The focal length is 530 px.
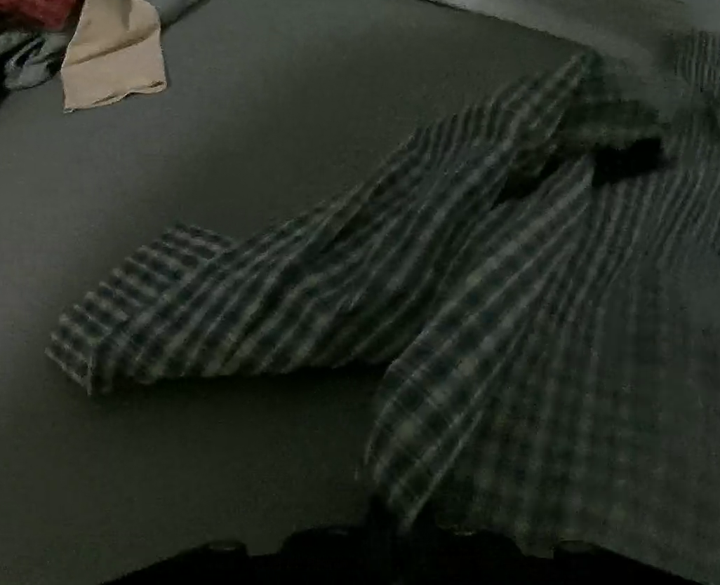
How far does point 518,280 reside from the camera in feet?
0.66

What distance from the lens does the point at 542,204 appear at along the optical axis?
23.8cm

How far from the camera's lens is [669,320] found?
0.683ft

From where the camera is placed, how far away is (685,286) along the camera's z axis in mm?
225

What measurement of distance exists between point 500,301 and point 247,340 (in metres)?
0.10

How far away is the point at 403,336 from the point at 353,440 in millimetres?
44

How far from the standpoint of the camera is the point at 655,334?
203 mm

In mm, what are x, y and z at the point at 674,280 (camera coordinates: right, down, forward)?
(154, -11, 226)

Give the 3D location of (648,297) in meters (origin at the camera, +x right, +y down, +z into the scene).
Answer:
(0.133, -0.002, 0.218)

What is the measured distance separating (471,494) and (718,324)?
160 millimetres

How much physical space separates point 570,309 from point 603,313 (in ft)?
0.06

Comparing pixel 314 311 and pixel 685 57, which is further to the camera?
pixel 685 57

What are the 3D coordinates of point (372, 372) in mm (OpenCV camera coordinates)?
(5, 30, 193)

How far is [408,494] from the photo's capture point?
0.14 metres

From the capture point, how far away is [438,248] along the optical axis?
21.2 cm

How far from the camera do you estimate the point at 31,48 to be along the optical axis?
37.1 centimetres

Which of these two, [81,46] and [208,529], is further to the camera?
[81,46]

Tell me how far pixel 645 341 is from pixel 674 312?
29mm

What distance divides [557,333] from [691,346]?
0.07m

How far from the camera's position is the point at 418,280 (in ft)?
0.66
